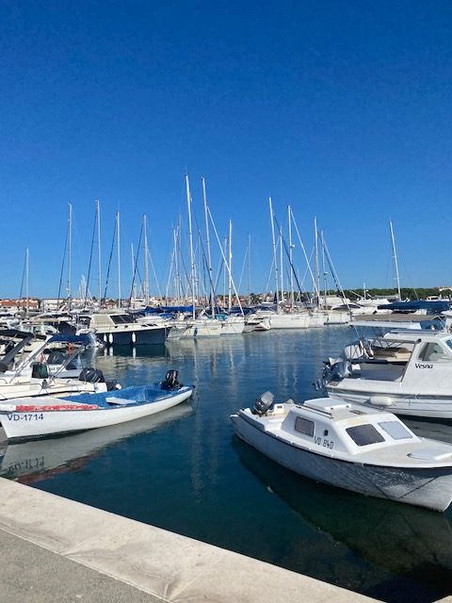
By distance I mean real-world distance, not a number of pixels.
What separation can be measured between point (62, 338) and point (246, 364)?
17112 mm

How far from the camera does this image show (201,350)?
4931cm

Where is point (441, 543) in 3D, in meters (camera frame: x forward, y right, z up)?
(9.76, 4.22, -4.74)

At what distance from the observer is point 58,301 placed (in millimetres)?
74188

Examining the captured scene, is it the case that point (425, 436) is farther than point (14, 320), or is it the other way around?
point (14, 320)

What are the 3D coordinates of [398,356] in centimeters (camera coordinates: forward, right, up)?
(2345, 815, -260)

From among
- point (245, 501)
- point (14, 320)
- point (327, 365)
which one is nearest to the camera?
point (245, 501)

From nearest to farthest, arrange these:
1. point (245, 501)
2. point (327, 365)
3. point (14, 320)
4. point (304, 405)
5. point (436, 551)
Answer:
point (436, 551) → point (245, 501) → point (304, 405) → point (327, 365) → point (14, 320)

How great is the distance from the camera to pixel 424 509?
11008 mm

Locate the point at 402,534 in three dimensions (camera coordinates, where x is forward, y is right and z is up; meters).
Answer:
(10.13, 3.60, -4.75)

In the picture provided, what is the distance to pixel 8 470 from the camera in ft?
49.0

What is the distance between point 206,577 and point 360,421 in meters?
7.83

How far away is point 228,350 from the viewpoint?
48.2m

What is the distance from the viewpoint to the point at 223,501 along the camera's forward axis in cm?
1215

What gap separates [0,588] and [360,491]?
28.3 ft

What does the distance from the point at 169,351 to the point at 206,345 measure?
6.08 meters

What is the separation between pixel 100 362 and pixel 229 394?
21.2 meters

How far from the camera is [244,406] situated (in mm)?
23000

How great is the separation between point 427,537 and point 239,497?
447 cm

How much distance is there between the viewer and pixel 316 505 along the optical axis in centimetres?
1182

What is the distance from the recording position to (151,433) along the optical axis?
747 inches

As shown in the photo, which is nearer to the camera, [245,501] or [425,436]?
[245,501]

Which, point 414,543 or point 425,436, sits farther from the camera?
point 425,436
